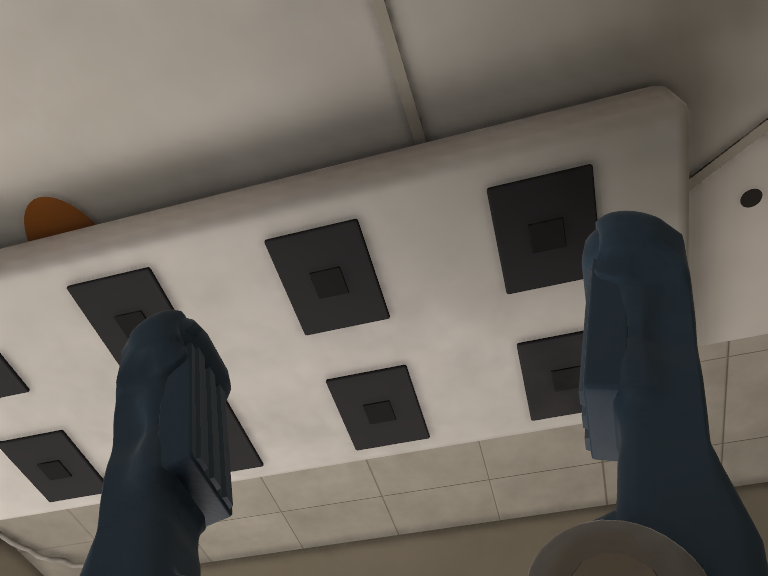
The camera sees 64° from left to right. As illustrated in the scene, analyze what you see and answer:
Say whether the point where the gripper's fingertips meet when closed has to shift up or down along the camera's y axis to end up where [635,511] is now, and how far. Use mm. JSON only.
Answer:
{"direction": "down", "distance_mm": 21}

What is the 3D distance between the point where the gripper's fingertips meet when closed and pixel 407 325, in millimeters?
363

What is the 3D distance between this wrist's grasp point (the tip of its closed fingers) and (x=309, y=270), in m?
0.334

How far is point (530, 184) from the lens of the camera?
1.345ft

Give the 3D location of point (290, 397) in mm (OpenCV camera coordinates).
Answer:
(-81, 94, 533)

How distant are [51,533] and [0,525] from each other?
0.510 feet

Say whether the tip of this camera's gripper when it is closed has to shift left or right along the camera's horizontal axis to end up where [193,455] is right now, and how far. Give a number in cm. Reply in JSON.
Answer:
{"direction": "left", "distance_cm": 3.0}

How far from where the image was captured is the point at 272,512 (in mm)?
1892

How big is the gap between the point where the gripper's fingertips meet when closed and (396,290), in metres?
0.343

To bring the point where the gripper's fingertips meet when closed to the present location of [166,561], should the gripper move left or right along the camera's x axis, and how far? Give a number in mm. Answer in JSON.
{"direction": "left", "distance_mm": 30}

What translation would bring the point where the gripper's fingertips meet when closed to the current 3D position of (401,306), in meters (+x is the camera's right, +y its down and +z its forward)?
(0.012, 0.011, 0.352)

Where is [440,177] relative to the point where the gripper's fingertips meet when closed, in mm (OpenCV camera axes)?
(36, -77, 290)

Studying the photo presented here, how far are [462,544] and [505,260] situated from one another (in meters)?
1.631

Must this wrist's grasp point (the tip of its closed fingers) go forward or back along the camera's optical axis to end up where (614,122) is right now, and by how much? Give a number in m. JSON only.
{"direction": "forward", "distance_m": 0.270}

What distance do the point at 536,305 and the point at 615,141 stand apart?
0.443ft

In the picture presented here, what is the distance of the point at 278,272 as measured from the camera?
1.489 feet

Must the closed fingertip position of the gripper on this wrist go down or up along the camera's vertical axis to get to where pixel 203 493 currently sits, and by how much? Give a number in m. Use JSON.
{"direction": "down", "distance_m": 0.028}

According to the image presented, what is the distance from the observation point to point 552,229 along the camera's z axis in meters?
0.427

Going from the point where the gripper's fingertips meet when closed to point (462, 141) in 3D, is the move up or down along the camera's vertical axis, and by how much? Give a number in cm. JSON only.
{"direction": "up", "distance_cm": 10.4}

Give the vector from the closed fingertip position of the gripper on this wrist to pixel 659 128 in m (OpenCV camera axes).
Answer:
(0.172, -0.104, 0.268)
